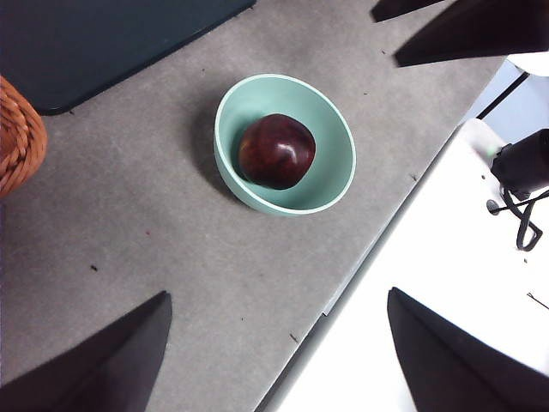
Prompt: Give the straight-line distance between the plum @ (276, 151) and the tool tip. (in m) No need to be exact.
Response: 0.19

